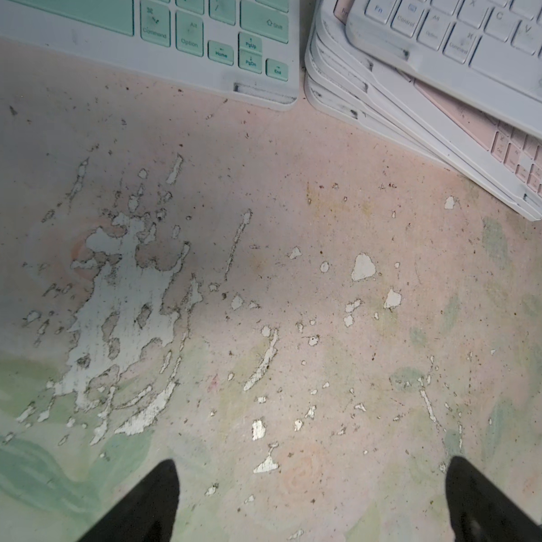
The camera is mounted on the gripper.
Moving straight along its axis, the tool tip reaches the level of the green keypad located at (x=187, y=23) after 5.6 inches.
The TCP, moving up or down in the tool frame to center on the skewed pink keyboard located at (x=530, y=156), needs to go 2.4 inches up.
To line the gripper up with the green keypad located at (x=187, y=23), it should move 2.7 inches left and 5.1 inches up.
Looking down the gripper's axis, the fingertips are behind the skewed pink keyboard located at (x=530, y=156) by 8.0 inches.
